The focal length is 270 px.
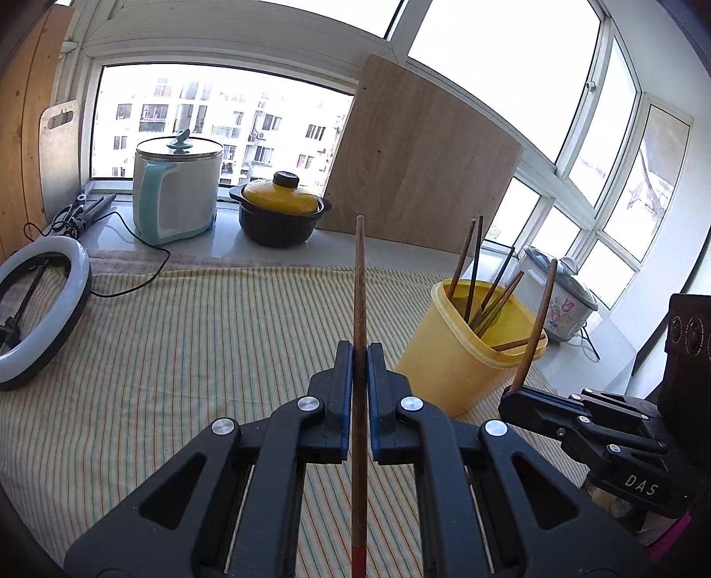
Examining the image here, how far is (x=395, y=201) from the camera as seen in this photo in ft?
2.06

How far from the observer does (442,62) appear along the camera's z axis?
523mm

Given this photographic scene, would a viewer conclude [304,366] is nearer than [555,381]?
Yes

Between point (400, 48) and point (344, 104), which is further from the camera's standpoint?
point (344, 104)

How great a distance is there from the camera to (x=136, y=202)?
31.1 cm

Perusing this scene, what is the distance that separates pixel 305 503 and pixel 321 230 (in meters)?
0.53

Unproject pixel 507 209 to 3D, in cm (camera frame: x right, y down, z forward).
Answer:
(59.9, -28.9, 95.0)

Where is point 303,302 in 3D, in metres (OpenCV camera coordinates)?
(-0.075, 0.029, 0.383)

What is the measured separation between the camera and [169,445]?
0.17 meters

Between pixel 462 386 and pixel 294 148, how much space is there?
0.59 m

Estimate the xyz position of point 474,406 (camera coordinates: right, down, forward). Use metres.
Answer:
(0.147, 0.156, 0.297)

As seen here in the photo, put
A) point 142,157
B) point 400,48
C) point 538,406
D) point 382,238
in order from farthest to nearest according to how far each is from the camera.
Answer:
1. point 382,238
2. point 400,48
3. point 142,157
4. point 538,406

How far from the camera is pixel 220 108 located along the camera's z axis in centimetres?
45.1

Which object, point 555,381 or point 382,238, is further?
point 382,238

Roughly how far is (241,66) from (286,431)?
611 mm

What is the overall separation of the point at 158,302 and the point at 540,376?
2.147 feet

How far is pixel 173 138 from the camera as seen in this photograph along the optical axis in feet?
1.17

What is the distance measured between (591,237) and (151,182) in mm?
2005

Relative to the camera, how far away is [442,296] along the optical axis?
245mm

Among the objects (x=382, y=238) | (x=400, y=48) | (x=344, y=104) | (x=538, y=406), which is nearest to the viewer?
(x=538, y=406)

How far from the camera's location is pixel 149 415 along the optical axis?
0.18 m

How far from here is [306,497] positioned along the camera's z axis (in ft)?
0.59

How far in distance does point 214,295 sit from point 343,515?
0.30m
